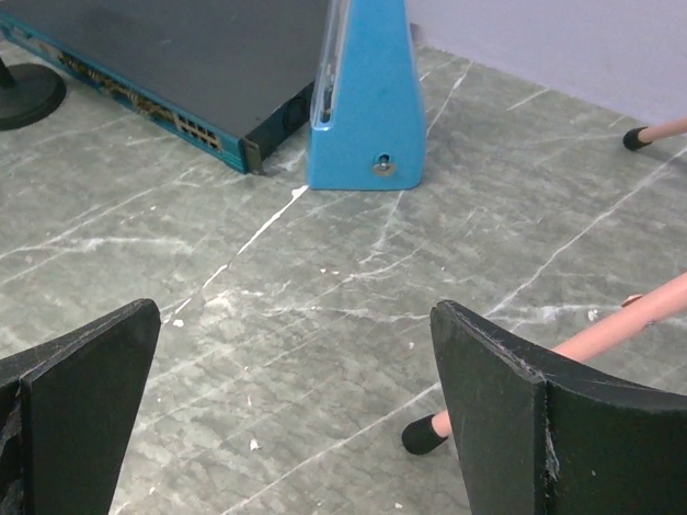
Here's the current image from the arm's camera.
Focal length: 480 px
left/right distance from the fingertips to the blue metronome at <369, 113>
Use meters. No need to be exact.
0.05 right
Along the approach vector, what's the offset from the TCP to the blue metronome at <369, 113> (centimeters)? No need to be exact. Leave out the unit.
25
